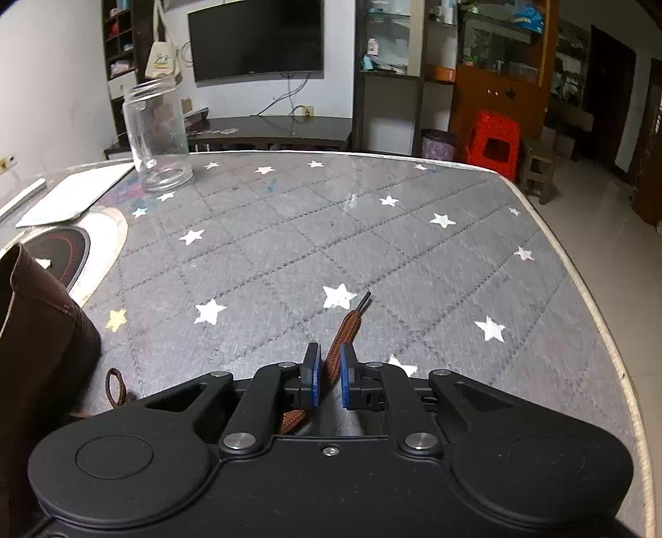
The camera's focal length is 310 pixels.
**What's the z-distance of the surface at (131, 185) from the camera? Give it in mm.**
392 mm.

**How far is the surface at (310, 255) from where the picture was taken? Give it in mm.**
Its depth is about 262 mm.

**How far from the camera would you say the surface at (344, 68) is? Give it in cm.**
That's 179.3 cm.

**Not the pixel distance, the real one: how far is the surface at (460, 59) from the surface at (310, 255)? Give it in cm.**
Around 218.2 cm, point to point.

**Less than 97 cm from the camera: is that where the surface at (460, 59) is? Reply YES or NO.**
NO

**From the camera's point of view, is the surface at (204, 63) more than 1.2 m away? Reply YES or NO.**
YES

